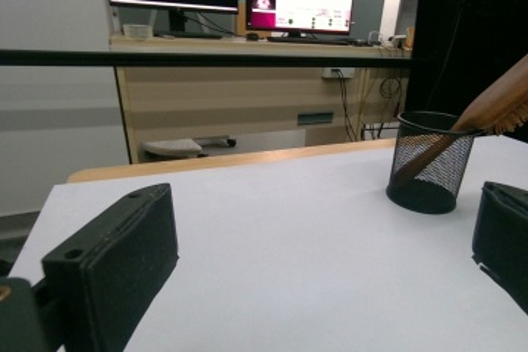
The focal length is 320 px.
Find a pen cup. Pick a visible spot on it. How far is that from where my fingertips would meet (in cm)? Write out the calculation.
Where the fingertips would meet: at (316, 197), depth ~ 11.4 cm
Pen cup: at (434, 148), depth ~ 33.1 cm
Forward = object depth - fingertip depth = 33.1 - 11.4 = 21.7 cm
Right of the fingertips ~ 14.2 cm
Down from the fingertips ~ -3.6 cm
Straight-line distance = sqrt(forward**2 + right**2 + down**2) = sqrt(21.7**2 + 14.2**2 + (-3.6)**2) = 26.2 cm
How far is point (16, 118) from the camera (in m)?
1.141
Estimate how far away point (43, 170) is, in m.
1.241
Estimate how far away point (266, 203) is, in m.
0.365
